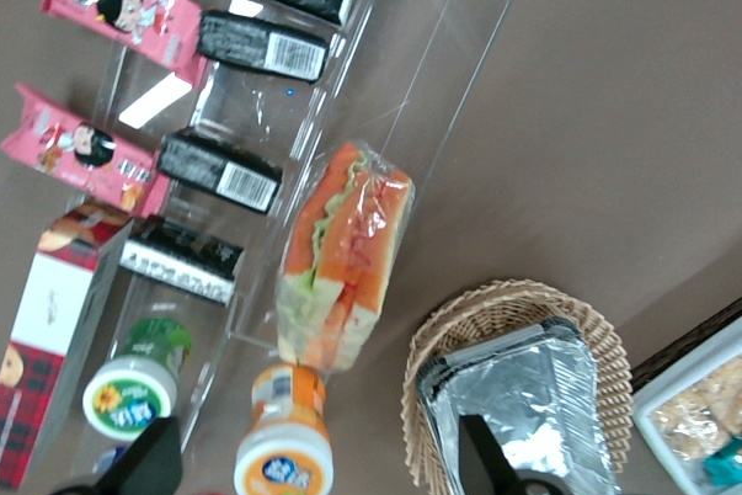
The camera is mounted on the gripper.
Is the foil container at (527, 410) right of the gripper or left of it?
right
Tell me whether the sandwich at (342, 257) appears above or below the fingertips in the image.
above
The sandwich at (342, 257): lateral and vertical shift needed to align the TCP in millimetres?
5 right / 45 up
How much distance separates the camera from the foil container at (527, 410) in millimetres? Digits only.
486
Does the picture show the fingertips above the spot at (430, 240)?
no
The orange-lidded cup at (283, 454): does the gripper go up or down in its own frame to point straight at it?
down
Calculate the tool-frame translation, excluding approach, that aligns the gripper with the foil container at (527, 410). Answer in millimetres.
187 right / 147 down
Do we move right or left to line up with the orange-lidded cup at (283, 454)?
left
